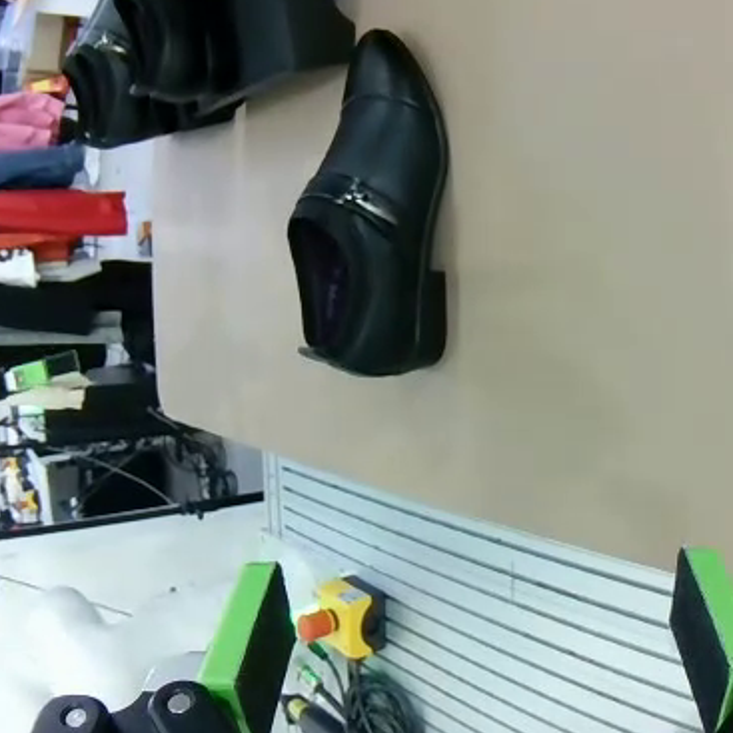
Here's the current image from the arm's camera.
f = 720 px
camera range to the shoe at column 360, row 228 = 48.7 centimeters
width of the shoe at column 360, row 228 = 10.2 centimeters
